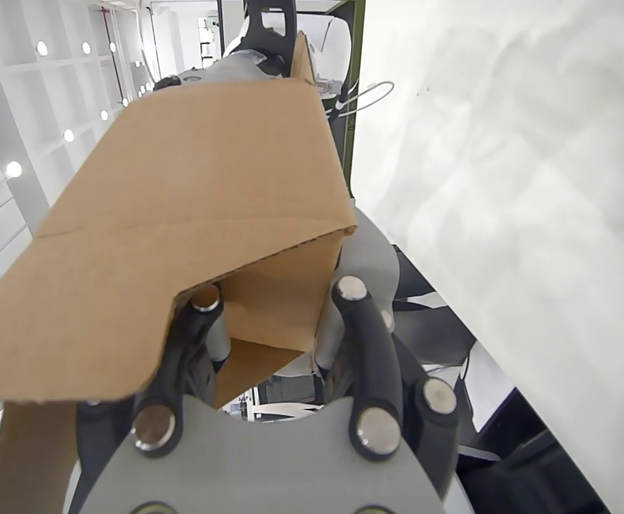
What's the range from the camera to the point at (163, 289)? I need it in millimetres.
67 millimetres
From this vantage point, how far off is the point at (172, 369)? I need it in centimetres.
7.1 centimetres
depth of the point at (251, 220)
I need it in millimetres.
78 millimetres
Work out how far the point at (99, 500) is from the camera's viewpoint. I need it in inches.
1.9 inches
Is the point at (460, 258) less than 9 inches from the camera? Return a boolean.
False
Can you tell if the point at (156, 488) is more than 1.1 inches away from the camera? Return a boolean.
True
